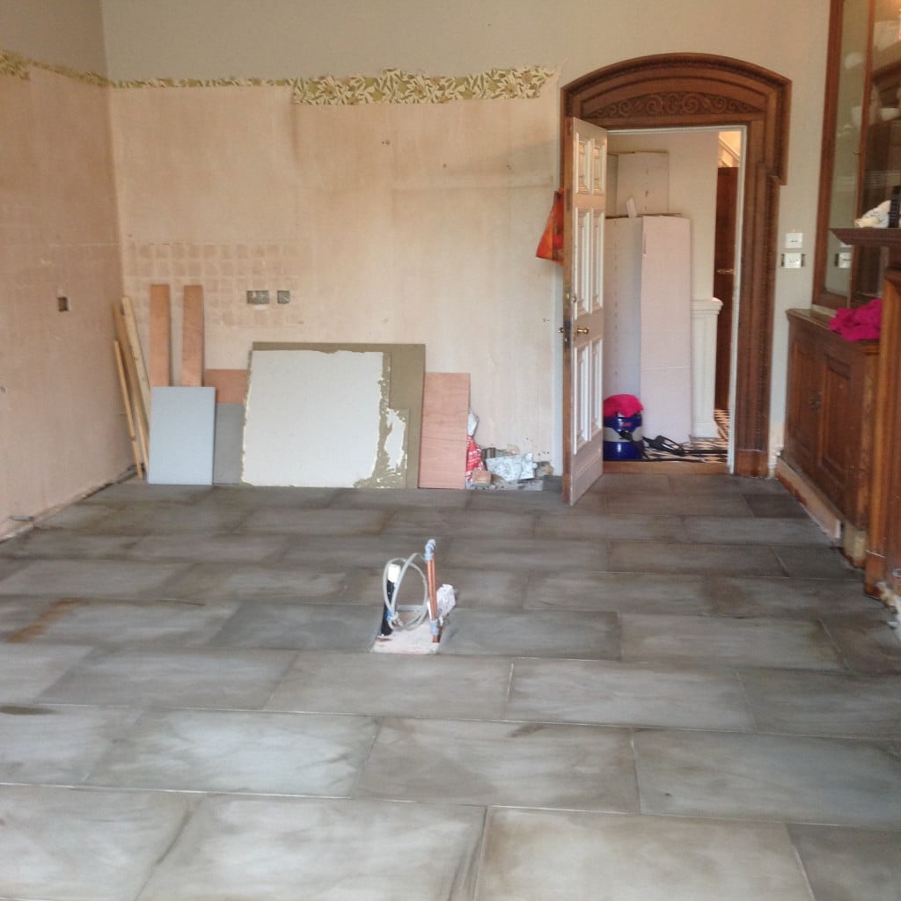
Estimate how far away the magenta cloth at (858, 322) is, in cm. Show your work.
Edge pixels: (830, 320), (881, 320)
Physical span ≈ 24.1 cm
Span in pixels = 881 - 830 = 51 px
Focal length ≈ 990 px
Distance = focal length * physical span / span in pixels = 990 * 24.1 / 51 = 467.8 cm
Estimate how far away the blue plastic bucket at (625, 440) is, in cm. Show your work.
Edge pixels: (622, 416), (622, 461)
Physical span ≈ 32.2 cm
Span in pixels = 461 - 416 = 45 px
Distance = focal length * physical span / span in pixels = 990 * 32.2 / 45 = 708.4 cm
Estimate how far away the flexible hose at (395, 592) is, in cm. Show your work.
Edge pixels: (404, 557), (404, 629)
Physical span ≈ 28.8 cm
Span in pixels = 629 - 557 = 72 px
Distance = focal length * physical span / span in pixels = 990 * 28.8 / 72 = 396.0 cm
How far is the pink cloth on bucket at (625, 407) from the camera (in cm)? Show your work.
Edge pixels: (603, 406), (643, 405)
Physical span ≈ 28.8 cm
Span in pixels = sqrt((643 - 603)^2 + (406 - 405)^2) = 40 px
Distance = focal length * physical span / span in pixels = 990 * 28.8 / 40 = 712.8 cm
